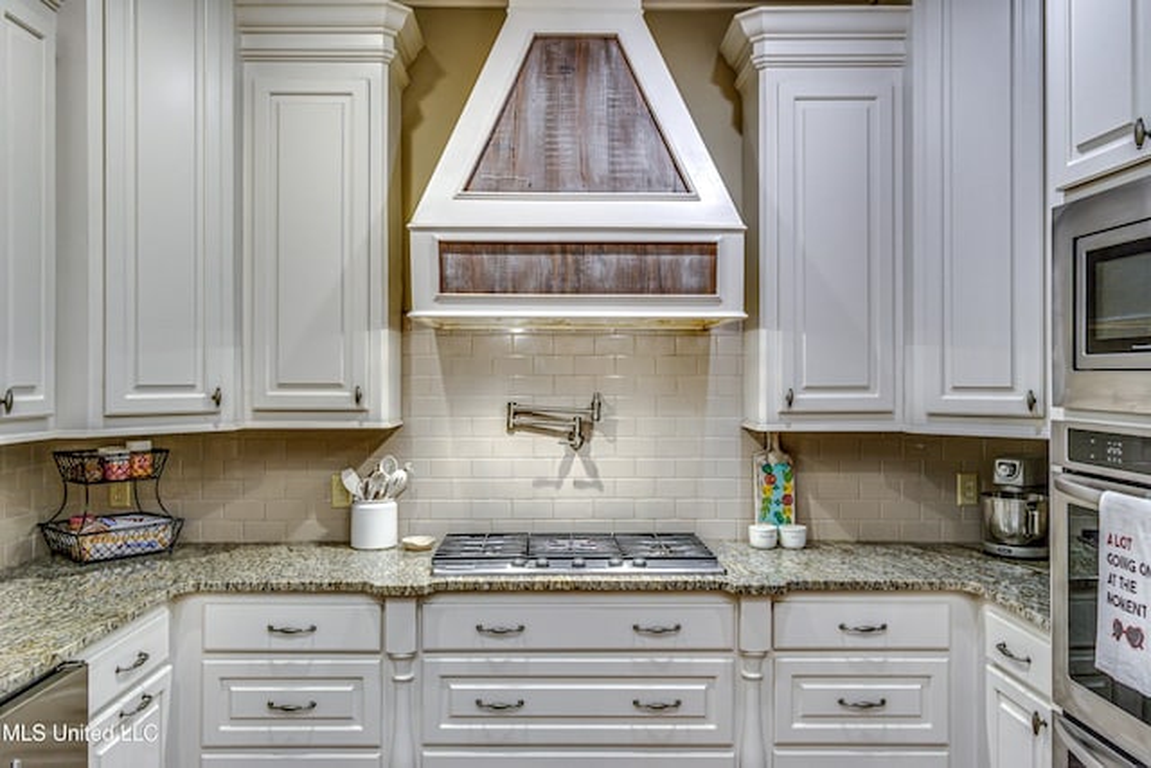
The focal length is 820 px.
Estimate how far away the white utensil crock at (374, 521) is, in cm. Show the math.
Opposite edges: (374, 500), (374, 550)
Actual size ~ 16.4 cm
Apparent size = 550 - 500 = 50 px
Depth = focal length * actual size / apparent size = 820 * 16.4 / 50 = 269.0 cm
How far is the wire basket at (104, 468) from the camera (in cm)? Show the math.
Opposite edges: (53, 459), (168, 456)
Actual size ~ 34.5 cm
Apparent size = sqrt((168 - 53)**2 + (459 - 456)**2) = 115 px
Depth = focal length * actual size / apparent size = 820 * 34.5 / 115 = 246.0 cm
